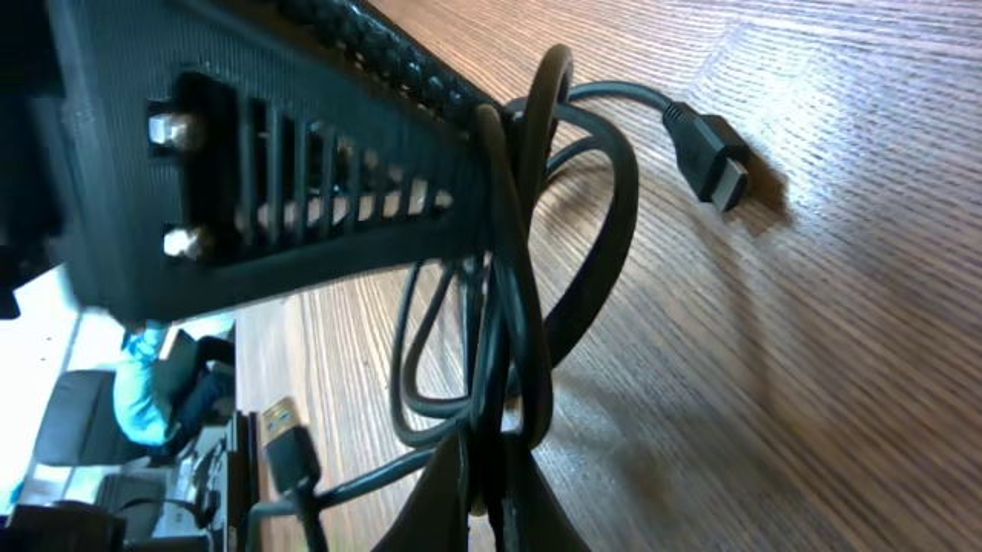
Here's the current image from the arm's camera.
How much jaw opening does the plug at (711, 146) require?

0.020 meters

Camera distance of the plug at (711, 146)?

0.152 meters

